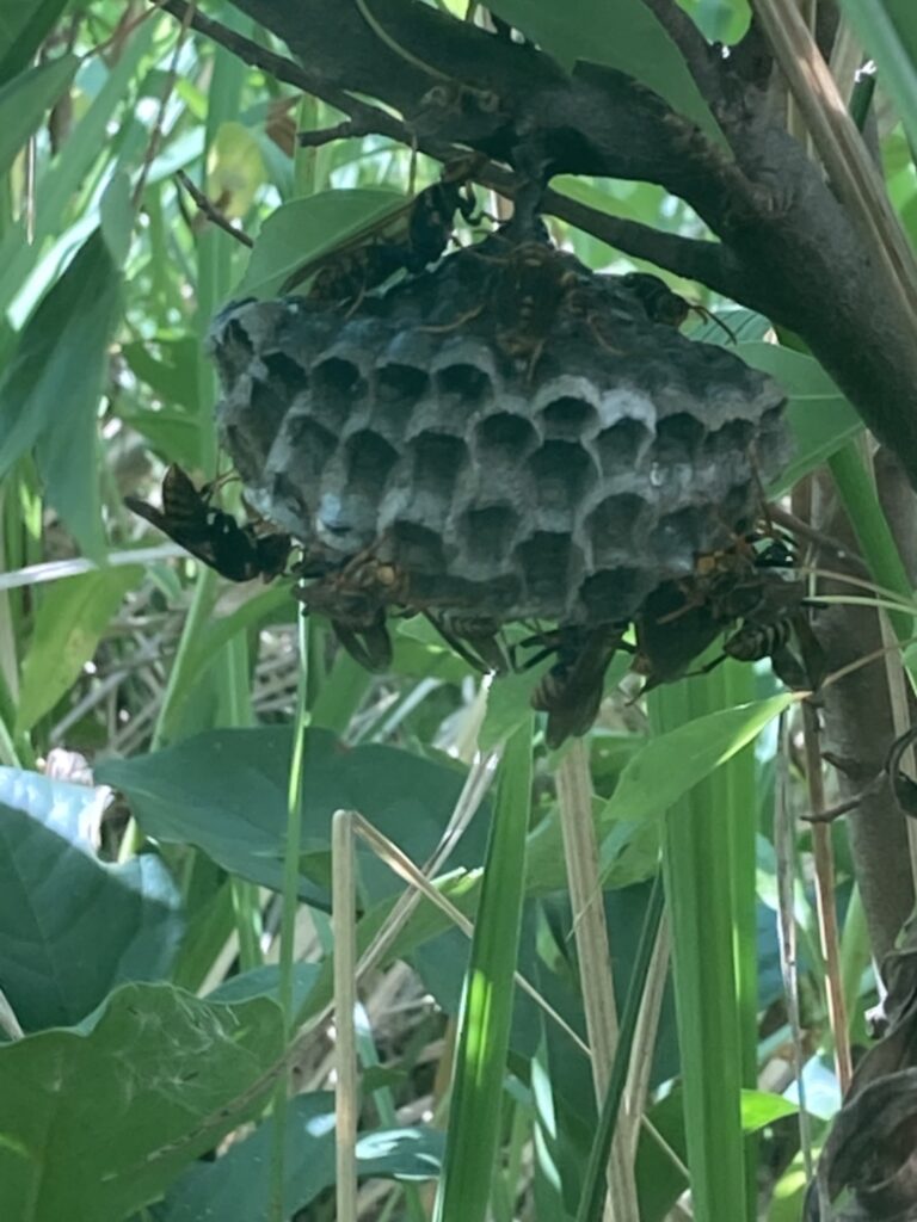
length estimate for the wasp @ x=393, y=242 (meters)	0.019
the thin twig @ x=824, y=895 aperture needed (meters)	0.002
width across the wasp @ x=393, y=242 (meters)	0.005
